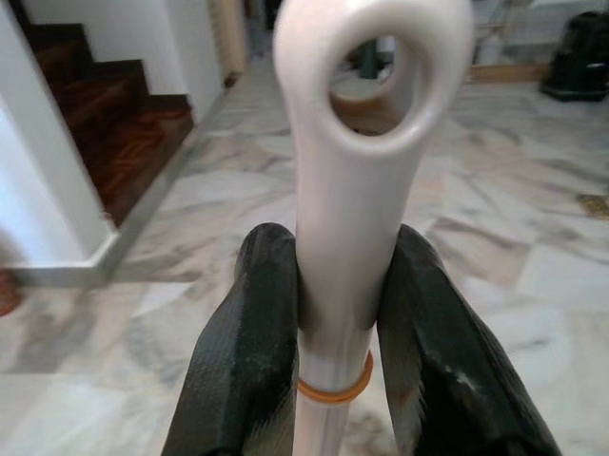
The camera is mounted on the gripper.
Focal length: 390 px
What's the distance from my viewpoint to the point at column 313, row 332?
3.5 in
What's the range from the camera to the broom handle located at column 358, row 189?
2.5 in
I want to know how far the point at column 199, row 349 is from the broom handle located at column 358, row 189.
1.5 in
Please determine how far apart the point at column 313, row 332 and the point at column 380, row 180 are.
1.7 in
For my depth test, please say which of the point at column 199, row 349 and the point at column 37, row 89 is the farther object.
the point at column 37, row 89
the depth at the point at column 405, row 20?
2.8 in
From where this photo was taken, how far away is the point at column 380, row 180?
2.5 in
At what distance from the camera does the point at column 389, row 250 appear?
3.1 in
